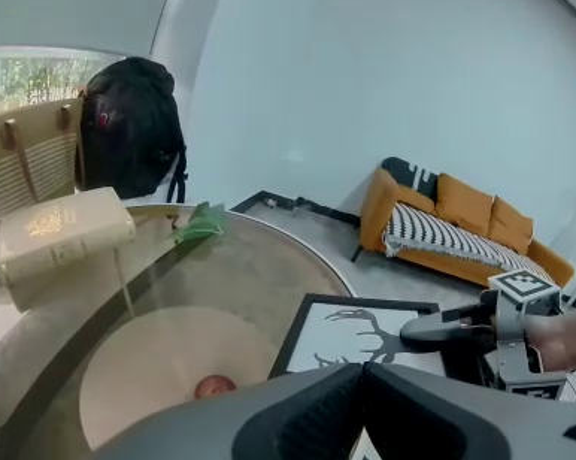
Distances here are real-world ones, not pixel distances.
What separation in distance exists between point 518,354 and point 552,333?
0.046 meters

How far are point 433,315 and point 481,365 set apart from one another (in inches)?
3.16

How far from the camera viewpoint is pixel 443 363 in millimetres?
183

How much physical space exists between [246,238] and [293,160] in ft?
4.659

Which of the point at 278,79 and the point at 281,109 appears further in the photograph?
the point at 281,109

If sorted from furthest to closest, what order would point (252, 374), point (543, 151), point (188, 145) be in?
point (543, 151), point (188, 145), point (252, 374)

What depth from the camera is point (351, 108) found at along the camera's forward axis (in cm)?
157.4

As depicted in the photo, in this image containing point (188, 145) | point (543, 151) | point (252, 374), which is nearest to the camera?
point (252, 374)

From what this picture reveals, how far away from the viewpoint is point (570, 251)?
1087 mm

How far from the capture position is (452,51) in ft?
3.861

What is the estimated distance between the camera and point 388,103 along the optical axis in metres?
1.483

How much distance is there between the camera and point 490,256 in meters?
1.044

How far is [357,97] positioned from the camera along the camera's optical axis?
153.1 cm

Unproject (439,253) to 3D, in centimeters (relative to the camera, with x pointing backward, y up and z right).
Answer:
(-112.6, -12.7, 88.3)

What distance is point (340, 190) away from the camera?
1860 mm

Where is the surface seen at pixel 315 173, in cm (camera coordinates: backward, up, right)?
(-185.4, 46.2, 21.3)

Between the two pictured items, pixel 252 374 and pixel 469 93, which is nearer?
pixel 252 374

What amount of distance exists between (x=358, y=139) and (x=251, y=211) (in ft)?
3.222

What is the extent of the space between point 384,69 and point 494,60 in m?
0.928

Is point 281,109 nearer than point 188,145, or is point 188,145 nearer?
point 188,145

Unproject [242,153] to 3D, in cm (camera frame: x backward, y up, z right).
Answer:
(-133.8, 44.0, -27.2)

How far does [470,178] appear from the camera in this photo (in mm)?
1464

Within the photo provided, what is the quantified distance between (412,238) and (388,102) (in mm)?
1082
